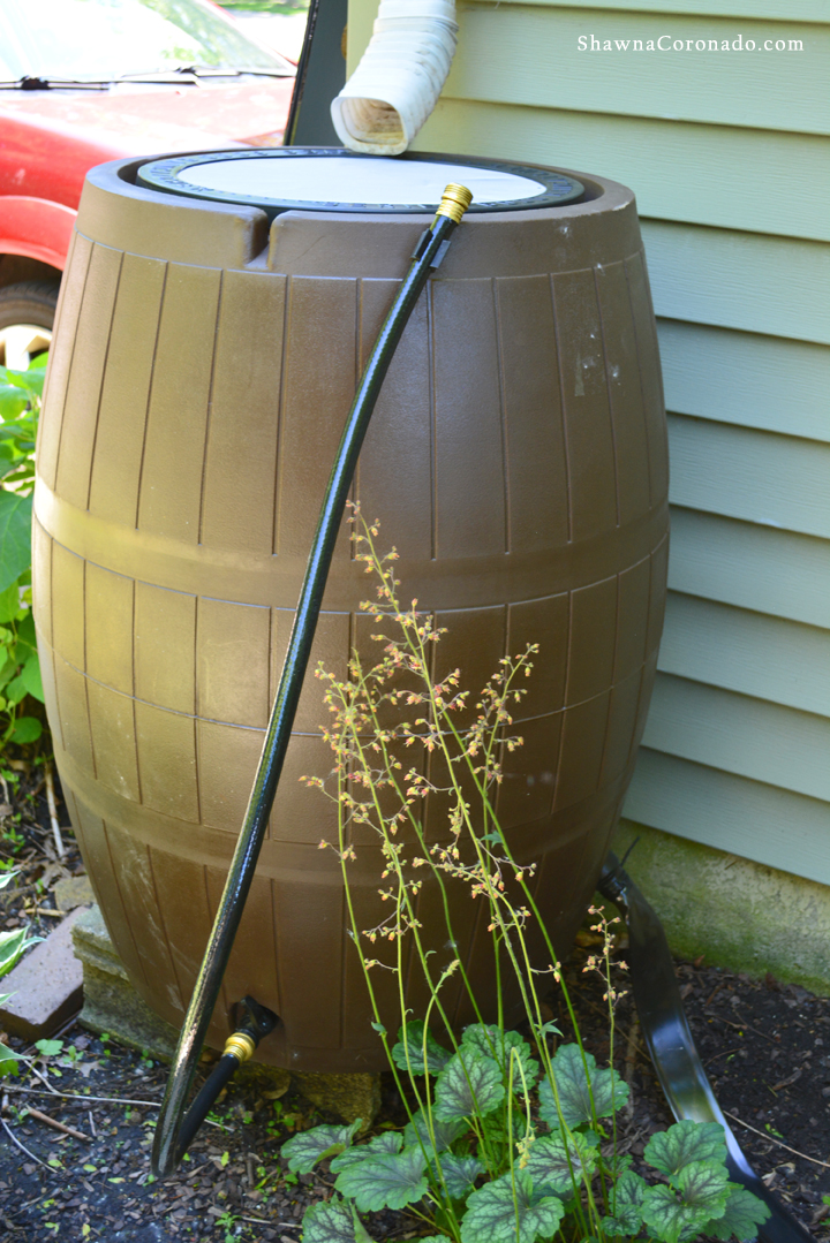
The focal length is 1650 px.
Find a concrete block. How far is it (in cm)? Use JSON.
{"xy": [115, 993], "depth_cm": 188.4}
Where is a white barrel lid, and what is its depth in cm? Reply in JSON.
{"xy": [355, 180], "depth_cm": 160.8}
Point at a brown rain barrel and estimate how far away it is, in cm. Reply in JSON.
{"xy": [234, 529], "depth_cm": 146.0}
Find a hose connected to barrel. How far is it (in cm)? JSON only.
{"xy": [286, 698], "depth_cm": 131.2}
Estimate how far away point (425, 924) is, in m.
1.597
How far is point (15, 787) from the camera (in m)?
2.307
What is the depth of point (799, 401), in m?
1.848
